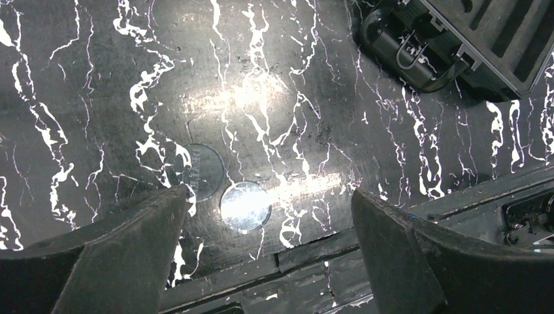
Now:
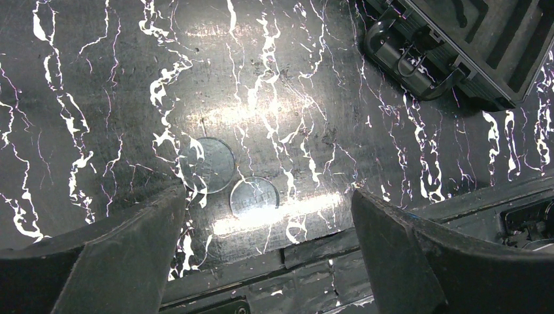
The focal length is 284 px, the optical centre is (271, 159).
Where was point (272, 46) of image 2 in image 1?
[260, 41]
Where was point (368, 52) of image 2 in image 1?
[364, 42]
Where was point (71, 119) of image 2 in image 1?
[47, 130]
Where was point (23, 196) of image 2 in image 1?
[3, 214]
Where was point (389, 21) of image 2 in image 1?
[387, 9]
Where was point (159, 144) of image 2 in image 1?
[142, 152]
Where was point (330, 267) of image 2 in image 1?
[326, 269]
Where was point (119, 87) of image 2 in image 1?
[96, 94]
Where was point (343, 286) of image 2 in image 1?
[340, 287]
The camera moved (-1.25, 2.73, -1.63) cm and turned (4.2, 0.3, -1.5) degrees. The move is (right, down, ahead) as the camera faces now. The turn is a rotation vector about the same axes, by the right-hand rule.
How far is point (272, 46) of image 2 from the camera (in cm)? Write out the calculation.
Same point in image 1: (260, 41)
Lens distortion: small
Without the rotation = (260, 41) rotated by (-4.2, -0.3, 1.5) degrees = (262, 64)
Parallax in y = 64 - 46 = 18 px
Pixels from centre = 64 - 159 = -95 px
Depth = (focal length * move down - pixels from centre * move ahead) / parallax = (284 * 2.73 - (-95) * (-1.63)) / 18 = (775.32 - 154.85) / 18 = 620.47 / 18 = 34.5 cm
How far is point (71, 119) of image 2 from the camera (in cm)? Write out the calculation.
Same point in image 1: (47, 130)
Lens distortion: small
Without the rotation = (47, 130) rotated by (-4.2, -0.3, 1.5) degrees = (46, 145)
Parallax in y = 145 - 119 = 26 px
Pixels from centre = 145 - 159 = -14 px
Depth = (focal length * move down - pixels from centre * move ahead) / parallax = (284 * 2.73 - (-14) * (-1.63)) / 26 = (775.32 - 22.82) / 26 = 752.5 / 26 = 28.9 cm
